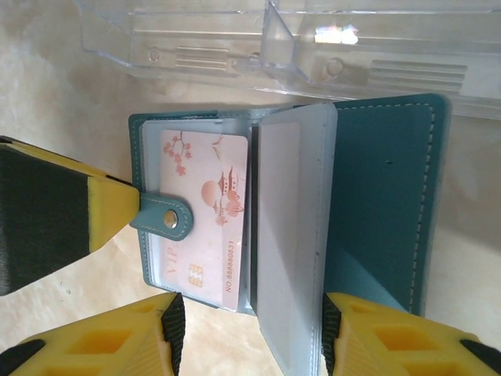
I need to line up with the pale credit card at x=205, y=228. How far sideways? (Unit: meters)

0.023 meters to the left

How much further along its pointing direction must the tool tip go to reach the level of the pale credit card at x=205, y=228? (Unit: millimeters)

around 62 millimeters

